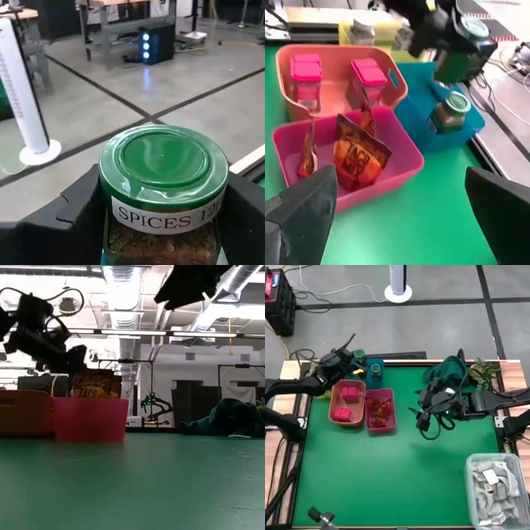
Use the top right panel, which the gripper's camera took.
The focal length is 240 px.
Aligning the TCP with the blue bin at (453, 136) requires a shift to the right.
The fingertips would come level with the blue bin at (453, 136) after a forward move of 288 millimetres.
